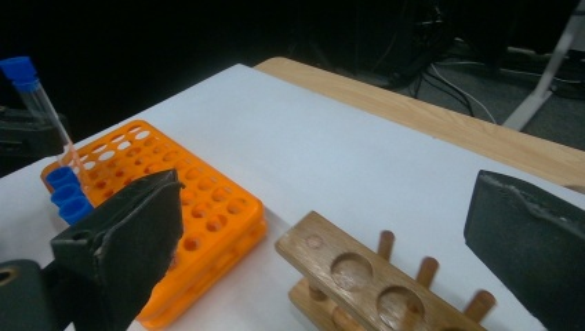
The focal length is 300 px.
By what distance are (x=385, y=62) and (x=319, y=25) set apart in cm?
39.5

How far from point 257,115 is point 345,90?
16.5 centimetres

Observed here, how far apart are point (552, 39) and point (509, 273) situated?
222.1 centimetres

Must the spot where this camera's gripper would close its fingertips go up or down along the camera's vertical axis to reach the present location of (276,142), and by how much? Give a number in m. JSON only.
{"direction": "up", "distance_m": 0.036}

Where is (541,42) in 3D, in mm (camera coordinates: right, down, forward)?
(1412, -696, 1686)

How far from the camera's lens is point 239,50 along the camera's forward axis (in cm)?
142.9

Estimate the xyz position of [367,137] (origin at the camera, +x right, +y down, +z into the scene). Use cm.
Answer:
(9.6, -3.5, 38.0)

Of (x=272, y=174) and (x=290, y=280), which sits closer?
(x=290, y=280)

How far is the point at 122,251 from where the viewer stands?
0.199ft

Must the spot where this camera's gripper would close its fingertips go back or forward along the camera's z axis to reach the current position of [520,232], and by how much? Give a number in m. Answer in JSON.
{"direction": "back", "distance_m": 0.044}

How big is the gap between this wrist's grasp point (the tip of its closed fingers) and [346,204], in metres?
0.202

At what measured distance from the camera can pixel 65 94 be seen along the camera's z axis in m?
0.958

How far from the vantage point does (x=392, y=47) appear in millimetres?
1462

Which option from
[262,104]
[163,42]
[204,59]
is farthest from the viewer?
[204,59]

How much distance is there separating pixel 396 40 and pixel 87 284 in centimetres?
161.0

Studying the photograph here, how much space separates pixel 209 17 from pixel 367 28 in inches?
29.46

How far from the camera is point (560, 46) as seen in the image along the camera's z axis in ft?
4.056

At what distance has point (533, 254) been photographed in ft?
0.217

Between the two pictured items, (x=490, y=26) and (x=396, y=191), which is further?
(x=490, y=26)

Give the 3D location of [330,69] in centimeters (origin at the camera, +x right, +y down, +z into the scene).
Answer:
(20.6, -51.1, 160.4)

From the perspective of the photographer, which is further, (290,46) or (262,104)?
(290,46)

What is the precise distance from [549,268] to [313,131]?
34.7 cm

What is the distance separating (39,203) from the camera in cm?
36.1

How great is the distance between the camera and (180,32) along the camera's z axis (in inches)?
45.97

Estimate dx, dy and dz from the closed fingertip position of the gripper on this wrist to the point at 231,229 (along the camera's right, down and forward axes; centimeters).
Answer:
(-5.7, 4.5, 12.6)

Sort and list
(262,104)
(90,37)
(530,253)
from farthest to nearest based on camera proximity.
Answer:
(90,37)
(262,104)
(530,253)

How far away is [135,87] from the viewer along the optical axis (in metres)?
1.119
